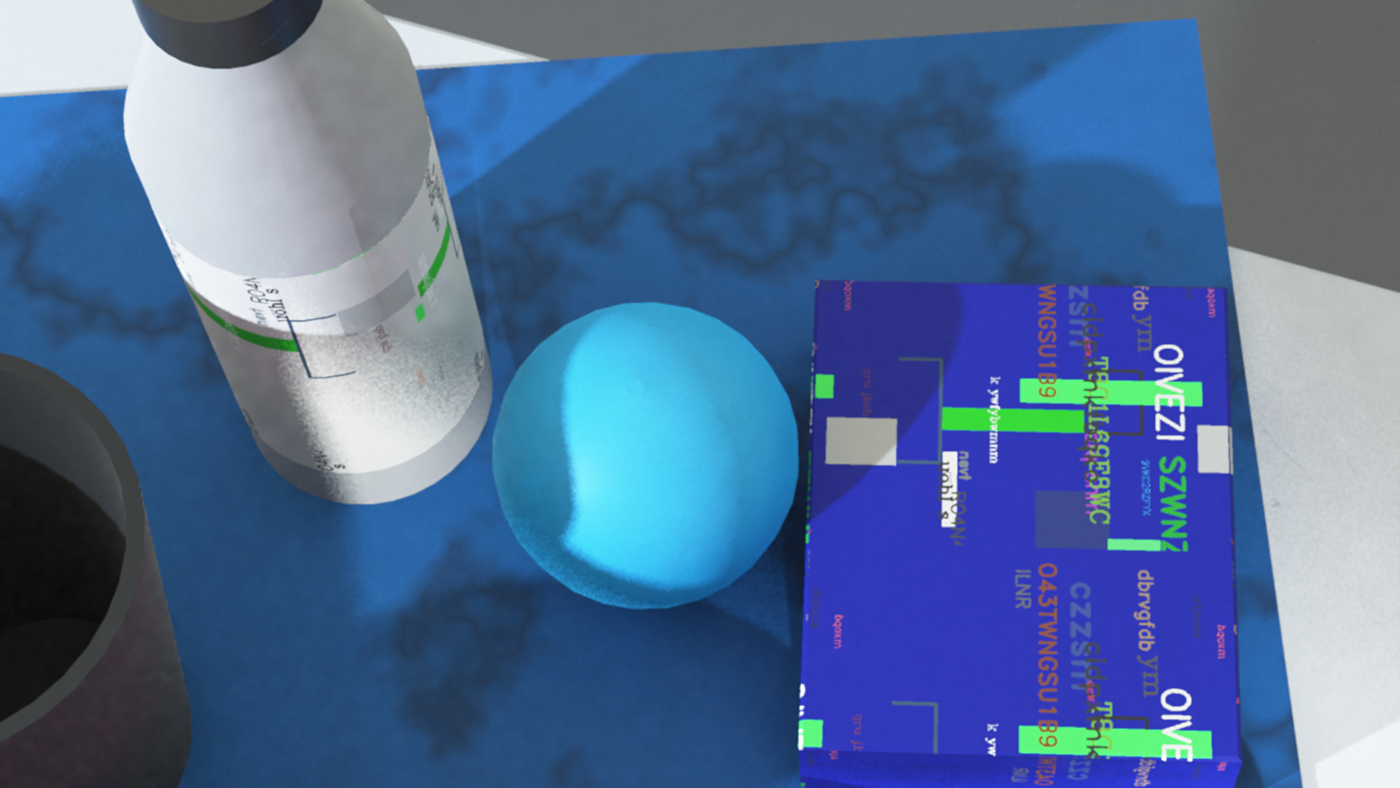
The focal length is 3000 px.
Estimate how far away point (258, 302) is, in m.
0.51
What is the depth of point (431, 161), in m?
0.51
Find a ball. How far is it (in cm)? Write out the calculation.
Position in the image: (645, 455)
Endpoints: (609, 307), (683, 603)
Apparent size = √((683 − 609)² + (603 − 307)²) = 305 px
Physical size ≈ 5.5 cm
Depth = focal length × physical size ÷ apparent size = 3000 × 5.5 ÷ 305 = 54.1 cm
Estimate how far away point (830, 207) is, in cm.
60.9
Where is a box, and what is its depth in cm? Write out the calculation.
Position in the image: (1020, 538)
Endpoints: (806, 534), (1234, 534)
Apparent size = 1234 − 806 = 428 px
Physical size ≈ 7.8 cm
Depth = focal length × physical size ÷ apparent size = 3000 × 7.8 ÷ 428 = 54.7 cm
